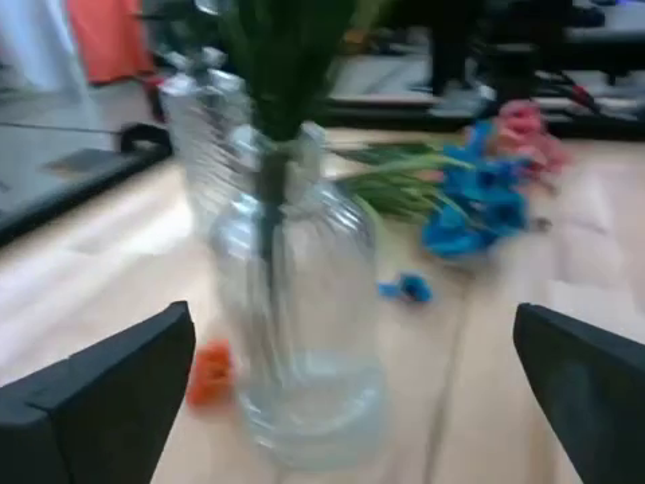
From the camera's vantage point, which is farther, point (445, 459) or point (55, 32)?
point (55, 32)

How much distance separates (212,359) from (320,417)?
0.257 ft

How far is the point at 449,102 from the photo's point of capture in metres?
0.550

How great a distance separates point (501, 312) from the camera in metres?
0.244

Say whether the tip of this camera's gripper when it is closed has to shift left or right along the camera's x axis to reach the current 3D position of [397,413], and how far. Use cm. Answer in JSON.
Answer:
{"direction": "right", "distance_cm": 2.4}

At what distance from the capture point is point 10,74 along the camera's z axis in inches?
189.28

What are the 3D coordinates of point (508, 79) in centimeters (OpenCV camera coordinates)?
(20.3, -17.7, 47.5)

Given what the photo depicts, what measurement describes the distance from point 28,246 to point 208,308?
0.195 m

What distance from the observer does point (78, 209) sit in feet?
1.335

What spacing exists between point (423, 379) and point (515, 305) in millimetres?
79

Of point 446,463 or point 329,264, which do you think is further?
point 446,463

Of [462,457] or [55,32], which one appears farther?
[55,32]

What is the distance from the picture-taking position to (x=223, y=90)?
292 mm

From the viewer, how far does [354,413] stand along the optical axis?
0.530 ft

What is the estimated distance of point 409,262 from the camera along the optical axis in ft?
0.962

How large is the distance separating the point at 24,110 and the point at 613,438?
18.874ft

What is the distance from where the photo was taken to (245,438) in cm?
18.6

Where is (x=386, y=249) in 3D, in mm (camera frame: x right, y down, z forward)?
(45, 5, 309)

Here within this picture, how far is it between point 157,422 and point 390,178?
0.290m

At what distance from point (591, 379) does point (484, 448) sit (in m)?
0.111

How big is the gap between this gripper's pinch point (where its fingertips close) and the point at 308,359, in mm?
40

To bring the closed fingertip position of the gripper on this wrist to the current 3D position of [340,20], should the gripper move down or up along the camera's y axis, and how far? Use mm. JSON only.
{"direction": "up", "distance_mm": 76}

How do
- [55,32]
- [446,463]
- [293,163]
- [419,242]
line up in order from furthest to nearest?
[55,32], [419,242], [446,463], [293,163]

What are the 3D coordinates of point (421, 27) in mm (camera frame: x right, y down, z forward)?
(175, -381, 773)

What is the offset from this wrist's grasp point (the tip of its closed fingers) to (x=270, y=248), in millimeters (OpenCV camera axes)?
(-25, -18, 25)

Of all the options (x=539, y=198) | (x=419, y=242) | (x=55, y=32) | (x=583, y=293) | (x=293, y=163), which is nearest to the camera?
(x=293, y=163)

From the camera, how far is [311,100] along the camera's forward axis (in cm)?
12.4
